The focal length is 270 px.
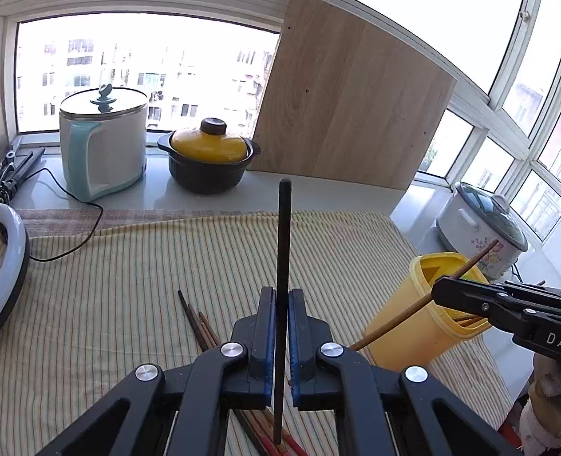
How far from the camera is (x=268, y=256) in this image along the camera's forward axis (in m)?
0.41

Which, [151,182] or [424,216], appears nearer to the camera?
[151,182]

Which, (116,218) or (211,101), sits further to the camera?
(211,101)

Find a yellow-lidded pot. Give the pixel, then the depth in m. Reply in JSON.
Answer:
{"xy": [208, 160], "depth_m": 0.441}

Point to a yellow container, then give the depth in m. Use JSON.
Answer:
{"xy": [403, 337], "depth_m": 0.271}

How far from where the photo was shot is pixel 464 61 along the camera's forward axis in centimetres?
69.1

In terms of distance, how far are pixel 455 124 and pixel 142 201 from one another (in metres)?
1.11

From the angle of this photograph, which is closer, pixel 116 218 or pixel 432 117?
pixel 116 218

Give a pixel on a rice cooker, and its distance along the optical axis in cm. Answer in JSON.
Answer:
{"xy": [101, 146], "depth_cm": 32.8}

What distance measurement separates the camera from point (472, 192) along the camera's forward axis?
23.23 inches

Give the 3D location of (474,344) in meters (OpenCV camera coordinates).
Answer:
(0.363, 0.218, 0.380)

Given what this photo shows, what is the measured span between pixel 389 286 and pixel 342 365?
1.358 feet

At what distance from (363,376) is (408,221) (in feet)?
2.26

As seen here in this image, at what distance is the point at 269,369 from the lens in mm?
72

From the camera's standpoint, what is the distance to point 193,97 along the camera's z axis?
0.55m

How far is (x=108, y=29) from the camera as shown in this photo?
0.36 meters

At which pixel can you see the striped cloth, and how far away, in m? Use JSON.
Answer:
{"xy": [101, 302], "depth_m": 0.262}

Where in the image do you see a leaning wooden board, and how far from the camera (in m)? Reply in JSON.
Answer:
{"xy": [350, 93], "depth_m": 0.558}

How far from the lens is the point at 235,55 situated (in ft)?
1.68

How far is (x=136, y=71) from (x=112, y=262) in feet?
1.39

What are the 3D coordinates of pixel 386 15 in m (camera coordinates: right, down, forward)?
(0.286, -0.573, 0.528)

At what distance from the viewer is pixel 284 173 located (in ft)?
2.10

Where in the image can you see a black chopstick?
(283, 235)
